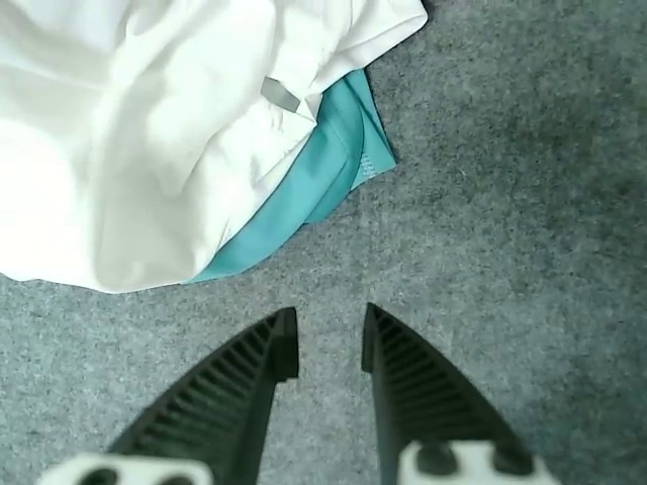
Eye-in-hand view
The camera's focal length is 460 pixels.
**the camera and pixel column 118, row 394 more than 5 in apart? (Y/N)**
Y

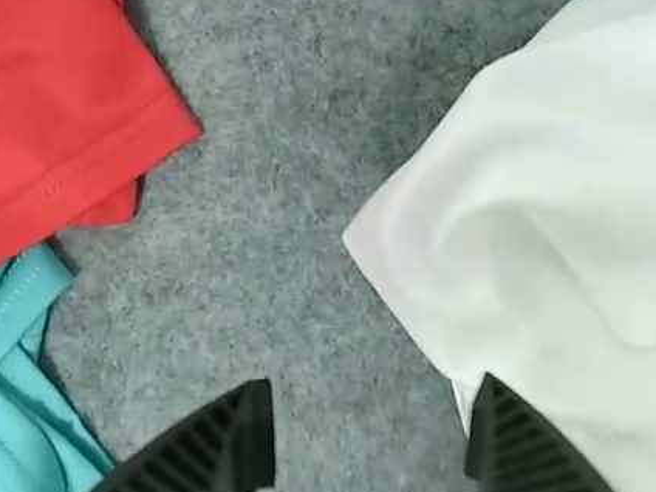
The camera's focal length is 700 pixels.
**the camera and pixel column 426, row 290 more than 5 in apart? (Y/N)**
Y

